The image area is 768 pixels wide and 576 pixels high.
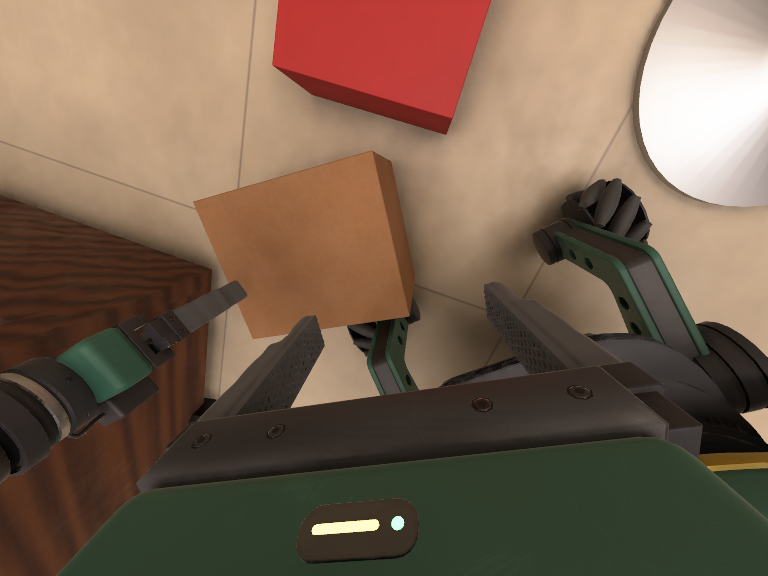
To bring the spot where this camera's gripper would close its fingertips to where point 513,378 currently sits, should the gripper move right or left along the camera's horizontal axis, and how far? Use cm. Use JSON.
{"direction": "right", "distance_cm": 2.2}

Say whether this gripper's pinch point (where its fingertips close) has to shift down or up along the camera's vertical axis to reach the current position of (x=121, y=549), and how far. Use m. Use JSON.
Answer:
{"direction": "down", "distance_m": 0.026}

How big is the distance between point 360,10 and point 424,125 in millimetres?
162

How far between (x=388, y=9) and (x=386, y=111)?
11.5cm

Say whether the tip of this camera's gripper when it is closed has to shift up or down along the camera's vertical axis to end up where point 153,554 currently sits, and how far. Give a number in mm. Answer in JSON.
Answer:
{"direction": "down", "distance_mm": 25}

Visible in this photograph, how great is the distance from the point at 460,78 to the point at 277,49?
229 mm

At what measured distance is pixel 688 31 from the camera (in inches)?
14.45

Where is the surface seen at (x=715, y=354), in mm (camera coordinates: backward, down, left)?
(-269, 65, -322)

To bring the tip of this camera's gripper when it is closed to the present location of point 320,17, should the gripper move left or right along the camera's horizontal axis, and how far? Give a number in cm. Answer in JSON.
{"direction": "left", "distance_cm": 8.6}

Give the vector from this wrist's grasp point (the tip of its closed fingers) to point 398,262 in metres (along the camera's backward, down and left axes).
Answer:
(-0.191, -0.053, -0.009)

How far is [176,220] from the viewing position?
23.44 inches

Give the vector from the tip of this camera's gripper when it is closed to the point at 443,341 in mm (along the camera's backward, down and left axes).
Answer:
(-418, 97, -118)

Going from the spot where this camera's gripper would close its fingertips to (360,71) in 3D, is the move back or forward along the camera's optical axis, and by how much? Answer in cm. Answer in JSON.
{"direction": "forward", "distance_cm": 15.7}

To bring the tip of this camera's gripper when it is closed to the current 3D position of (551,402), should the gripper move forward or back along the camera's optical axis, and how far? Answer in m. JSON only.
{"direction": "back", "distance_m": 0.125}

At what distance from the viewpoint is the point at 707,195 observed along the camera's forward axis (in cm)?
42.8

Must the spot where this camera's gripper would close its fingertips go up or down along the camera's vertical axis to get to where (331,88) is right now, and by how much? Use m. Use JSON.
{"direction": "up", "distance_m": 0.292}

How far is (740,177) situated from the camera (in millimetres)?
413

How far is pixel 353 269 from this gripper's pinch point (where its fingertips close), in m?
0.208

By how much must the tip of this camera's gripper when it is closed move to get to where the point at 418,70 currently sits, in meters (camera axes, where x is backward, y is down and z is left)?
(-0.148, -0.279, -0.031)

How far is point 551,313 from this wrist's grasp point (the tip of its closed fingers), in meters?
0.090
